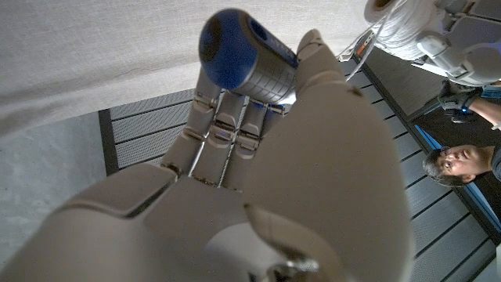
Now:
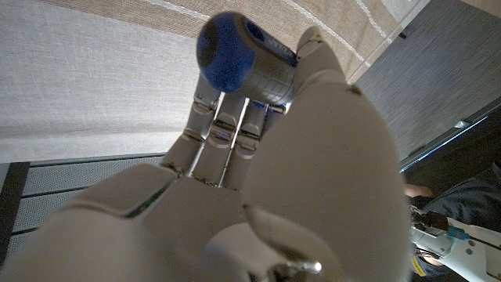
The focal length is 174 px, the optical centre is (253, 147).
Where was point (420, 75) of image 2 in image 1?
out of view
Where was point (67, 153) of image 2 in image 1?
[125, 98]
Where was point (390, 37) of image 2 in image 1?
out of view
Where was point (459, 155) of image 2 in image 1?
out of view
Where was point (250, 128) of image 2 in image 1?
moved
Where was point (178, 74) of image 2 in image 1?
out of view
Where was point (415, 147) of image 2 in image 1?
out of view
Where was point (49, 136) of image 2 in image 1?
[105, 83]
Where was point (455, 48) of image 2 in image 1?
out of view
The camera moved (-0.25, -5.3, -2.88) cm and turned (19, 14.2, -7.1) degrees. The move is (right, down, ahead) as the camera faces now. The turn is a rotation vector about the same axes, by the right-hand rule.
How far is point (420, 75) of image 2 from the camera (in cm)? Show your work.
Match in image 1: out of view, so can't triangulate
Depth ~ 147.5 cm
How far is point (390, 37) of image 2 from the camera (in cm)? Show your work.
Match in image 1: out of view, so can't triangulate
Depth ~ 77.3 cm
